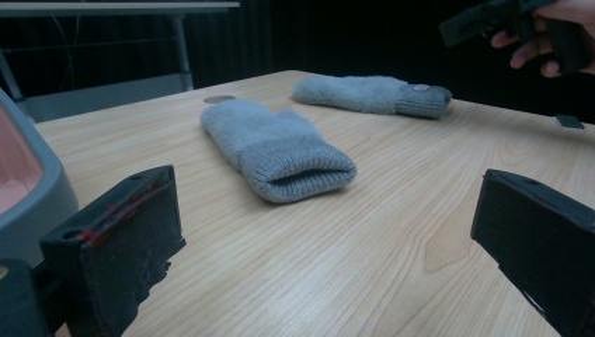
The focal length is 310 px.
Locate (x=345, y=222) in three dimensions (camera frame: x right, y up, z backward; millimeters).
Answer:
(33, -37, -212)

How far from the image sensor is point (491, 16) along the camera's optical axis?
29.4 cm

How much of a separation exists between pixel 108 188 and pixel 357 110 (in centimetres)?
31.2

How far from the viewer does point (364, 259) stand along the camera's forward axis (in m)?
0.181

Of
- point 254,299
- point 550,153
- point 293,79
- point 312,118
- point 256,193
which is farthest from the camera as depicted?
point 293,79

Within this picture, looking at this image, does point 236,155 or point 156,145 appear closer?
point 236,155

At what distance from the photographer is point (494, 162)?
29.1 centimetres

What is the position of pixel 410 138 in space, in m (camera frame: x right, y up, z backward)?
(0.127, 0.034, -0.343)

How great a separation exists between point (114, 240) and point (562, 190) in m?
0.311

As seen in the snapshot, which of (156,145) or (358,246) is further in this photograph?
(156,145)

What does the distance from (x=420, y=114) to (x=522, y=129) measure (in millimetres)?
119

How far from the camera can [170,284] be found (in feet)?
0.542

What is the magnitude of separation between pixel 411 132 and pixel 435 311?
0.807 feet

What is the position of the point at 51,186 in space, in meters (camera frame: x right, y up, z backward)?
(-0.070, -0.005, -0.086)

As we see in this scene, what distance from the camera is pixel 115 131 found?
37.0 cm

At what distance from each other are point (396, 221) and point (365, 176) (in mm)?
65

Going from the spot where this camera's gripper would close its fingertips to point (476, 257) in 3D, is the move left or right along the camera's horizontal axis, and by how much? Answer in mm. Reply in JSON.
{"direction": "right", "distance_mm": 97}

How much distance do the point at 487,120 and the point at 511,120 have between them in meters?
0.034

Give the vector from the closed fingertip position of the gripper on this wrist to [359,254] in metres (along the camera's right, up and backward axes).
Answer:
(0.028, -0.045, -0.071)

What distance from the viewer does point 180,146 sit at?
327 millimetres

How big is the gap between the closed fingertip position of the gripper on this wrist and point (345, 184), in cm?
13.0

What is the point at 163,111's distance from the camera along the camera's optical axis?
1.430ft

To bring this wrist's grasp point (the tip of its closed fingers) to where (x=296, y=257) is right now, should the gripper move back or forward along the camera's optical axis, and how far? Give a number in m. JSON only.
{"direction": "forward", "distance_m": 0.069}

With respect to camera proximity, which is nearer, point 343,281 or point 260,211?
point 343,281

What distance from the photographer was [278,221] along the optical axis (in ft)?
0.703

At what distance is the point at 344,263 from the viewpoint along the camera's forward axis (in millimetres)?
178

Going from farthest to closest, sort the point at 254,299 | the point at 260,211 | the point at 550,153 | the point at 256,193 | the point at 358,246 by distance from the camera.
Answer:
the point at 550,153
the point at 256,193
the point at 260,211
the point at 358,246
the point at 254,299
